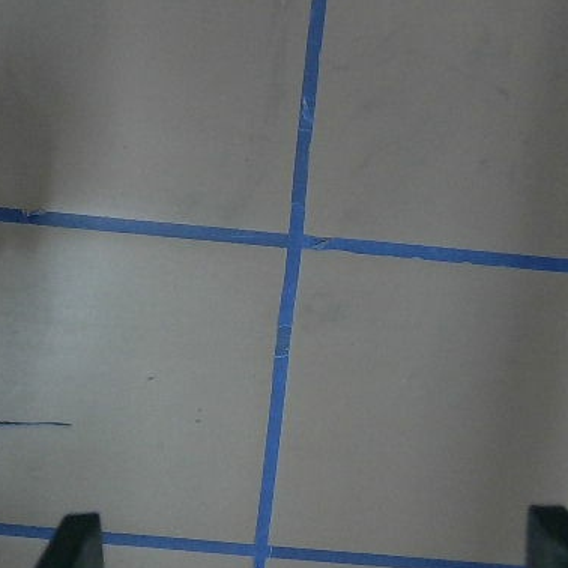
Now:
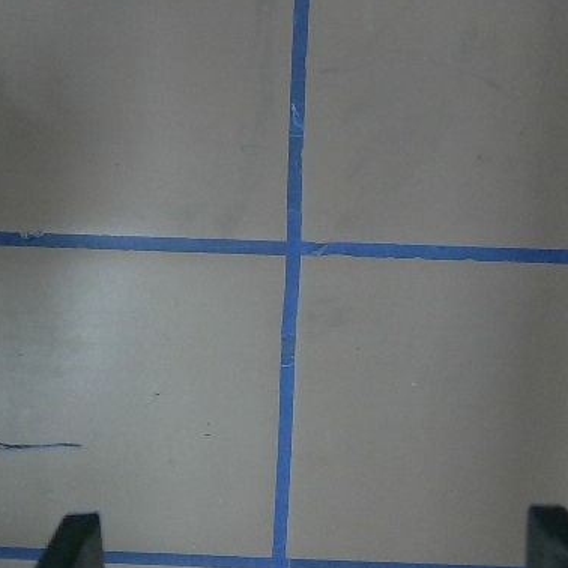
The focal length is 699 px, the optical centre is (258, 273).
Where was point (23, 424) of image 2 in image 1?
[13, 401]
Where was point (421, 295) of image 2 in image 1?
[417, 294]
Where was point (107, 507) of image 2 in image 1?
[92, 487]
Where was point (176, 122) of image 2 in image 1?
[186, 108]
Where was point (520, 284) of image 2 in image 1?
[514, 290]
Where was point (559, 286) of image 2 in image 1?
[552, 293]
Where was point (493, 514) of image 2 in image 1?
[473, 512]
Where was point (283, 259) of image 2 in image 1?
[284, 251]
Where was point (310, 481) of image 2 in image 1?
[296, 471]
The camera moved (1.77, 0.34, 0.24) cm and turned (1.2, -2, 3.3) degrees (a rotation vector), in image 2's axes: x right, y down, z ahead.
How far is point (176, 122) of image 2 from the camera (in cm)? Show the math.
Match in image 1: (186, 108)
Lens distortion: small
With the camera's turn undone = (186, 108) rotated by (-1.2, 2, -3.3) degrees = (202, 128)
Shift in x = 202 - 176 = 26 px
Pixels from centre = 202 - 258 = -56 px
Depth = (focal length * move right - pixels from centre * move ahead) / shift = (699 * 1.77 - (-56) * 0.24) / 26 = (1237.23 - (-13.44)) / 26 = 1250.67 / 26 = 48.1 cm
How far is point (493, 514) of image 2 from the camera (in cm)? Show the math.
Match in image 1: (473, 512)
Lens distortion: small
With the camera's turn undone = (473, 512) rotated by (-1.2, 2, -3.3) degrees = (516, 518)
Shift in x = 516 - 493 = 23 px
Pixels from centre = 516 - 258 = 258 px
Depth = (focal length * move right - pixels from centre * move ahead) / shift = (699 * 1.77 - 258 * 0.24) / 23 = (1237.23 - 61.92) / 23 = 1175.31 / 23 = 51.1 cm
